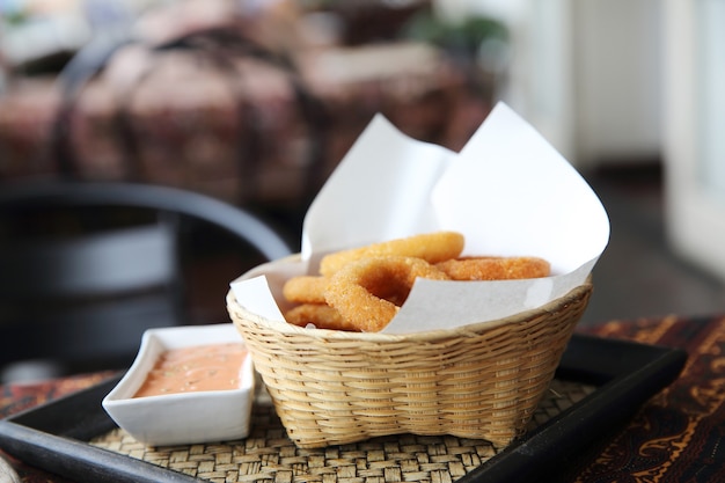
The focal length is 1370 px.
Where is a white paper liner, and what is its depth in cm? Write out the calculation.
Pixel: (461, 200)
Opposite edges: (232, 284), (600, 204)
Span in pixels = sqrt((600 - 232)**2 + (284 - 204)**2) = 377 px
Physical span ~ 21.2 cm
Distance = focal length * physical span / span in pixels = 1370 * 21.2 / 377 = 77.0 cm
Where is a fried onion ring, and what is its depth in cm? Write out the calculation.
Pixel: (400, 248)
Opposite edges: (320, 262), (463, 241)
Span in pixels = sqrt((463 - 320)**2 + (262 - 241)**2) = 145 px
Physical span ~ 7.8 cm
Distance = focal length * physical span / span in pixels = 1370 * 7.8 / 145 = 73.7 cm
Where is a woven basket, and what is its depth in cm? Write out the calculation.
Pixel: (411, 374)
Opposite edges: (265, 381), (557, 364)
Span in pixels = sqrt((557 - 265)**2 + (381 - 364)**2) = 292 px
Physical span ~ 14.4 cm
Distance = focal length * physical span / span in pixels = 1370 * 14.4 / 292 = 67.6 cm
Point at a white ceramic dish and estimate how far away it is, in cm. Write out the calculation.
Pixel: (182, 405)
Opposite edges: (103, 402), (254, 387)
Span in pixels = sqrt((254 - 103)**2 + (402 - 387)**2) = 152 px
Physical span ~ 7.9 cm
Distance = focal length * physical span / span in pixels = 1370 * 7.9 / 152 = 71.2 cm
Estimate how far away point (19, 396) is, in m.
0.865
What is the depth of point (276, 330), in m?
0.667
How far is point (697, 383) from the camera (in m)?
0.799
